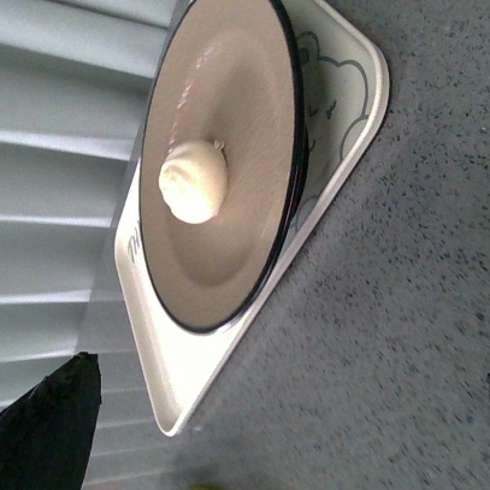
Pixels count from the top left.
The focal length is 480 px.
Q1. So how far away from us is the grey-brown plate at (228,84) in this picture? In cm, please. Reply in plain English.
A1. Estimated at 31.1 cm.

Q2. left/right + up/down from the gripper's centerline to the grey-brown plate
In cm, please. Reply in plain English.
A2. Go 1.9 cm left and 1.3 cm up.

